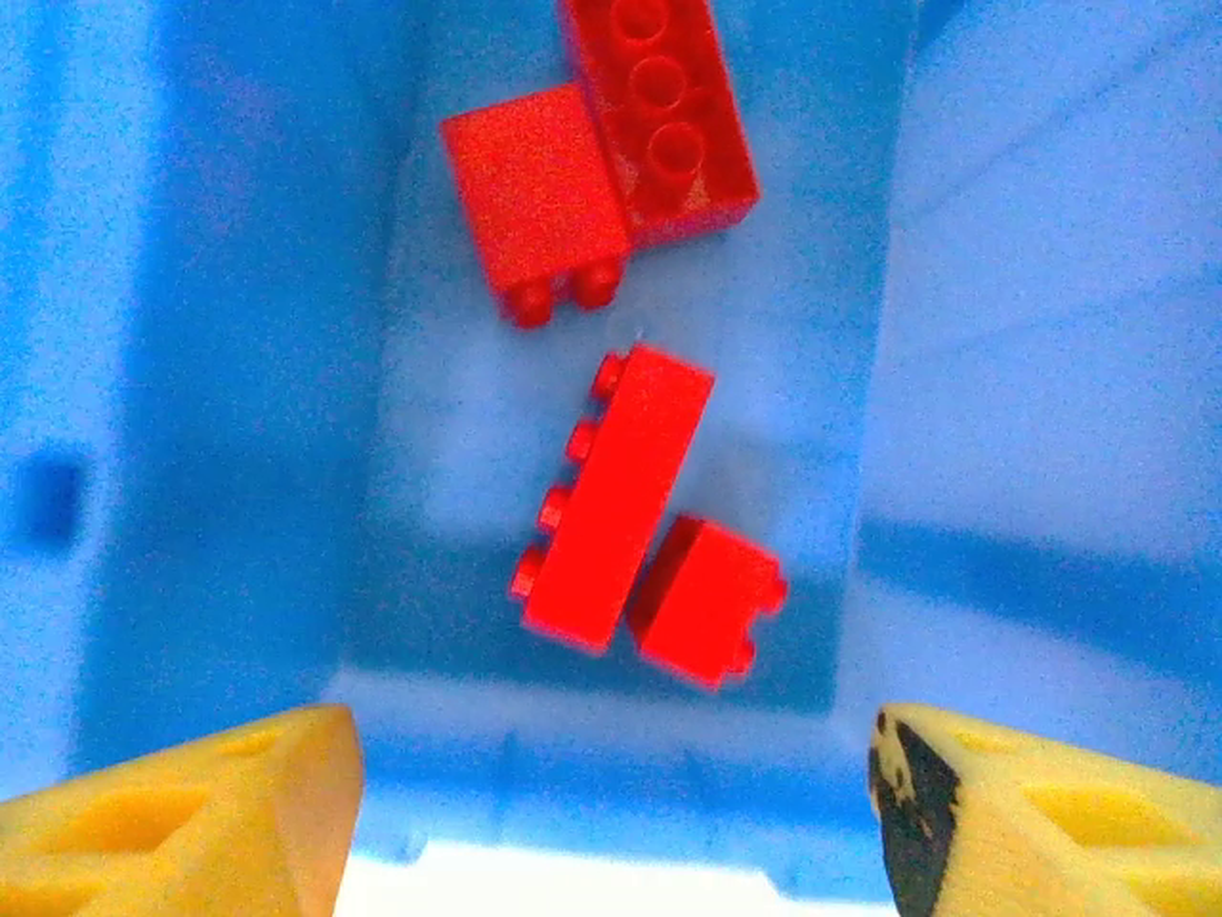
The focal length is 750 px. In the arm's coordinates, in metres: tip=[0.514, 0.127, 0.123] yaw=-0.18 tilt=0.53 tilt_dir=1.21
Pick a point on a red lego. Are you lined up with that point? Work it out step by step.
Red lego: at (600, 520)
Going straight down, the gripper lands at: (579, 645)
Gap right in the picture: about 0.005 m
Gap up in the picture: about 0.026 m
Picture right, in the arm's axes = (cos(yaw), sin(yaw)) = (cos(-0.18), sin(-0.18)) = (0.984, -0.179)
Picture up, in the arm's axes = (-sin(yaw), cos(yaw)) = (0.179, 0.984)
Move = gap right * picture right + gap up * picture up = 0.005 * (0.984, -0.179) + 0.026 * (0.179, 0.984) = (0.010, 0.025) m
Target = tip + move = (0.514, 0.127) + (0.010, 0.025) = (0.524, 0.152) m
Length of the move = sqrt(0.010^2 + 0.025^2) = 0.027 m
Lined up (within 0.02 m)? 0.027 >= 0.02, so no
